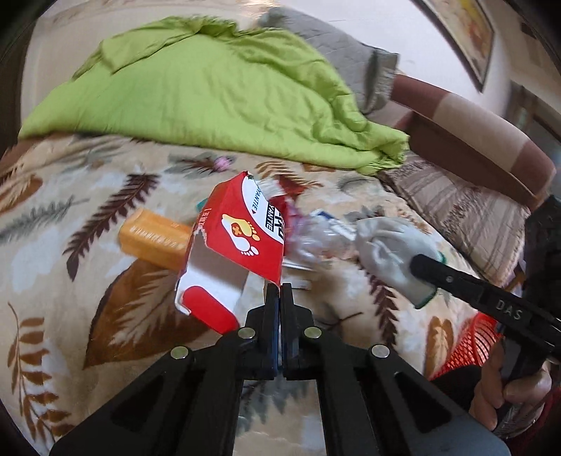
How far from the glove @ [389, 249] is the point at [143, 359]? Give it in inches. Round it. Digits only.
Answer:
9
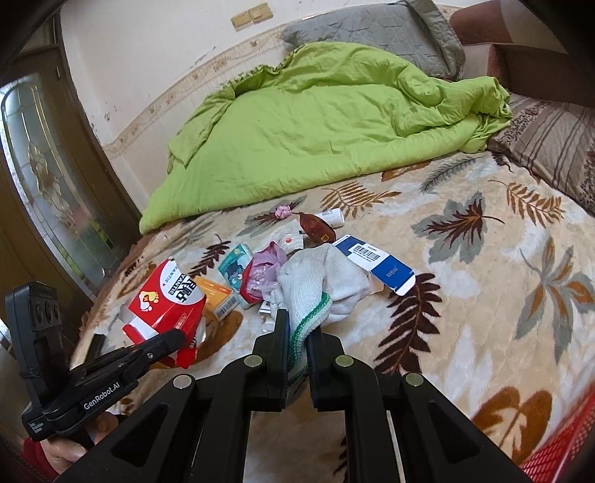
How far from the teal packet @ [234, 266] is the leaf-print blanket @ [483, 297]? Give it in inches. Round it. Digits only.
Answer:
12
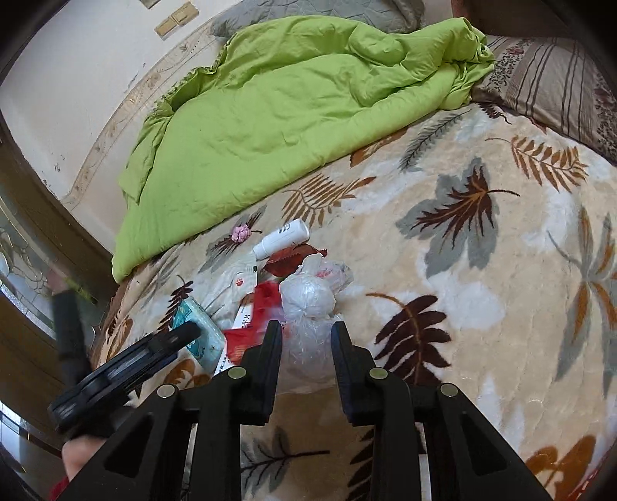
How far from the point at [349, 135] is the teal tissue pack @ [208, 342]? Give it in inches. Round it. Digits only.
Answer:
16
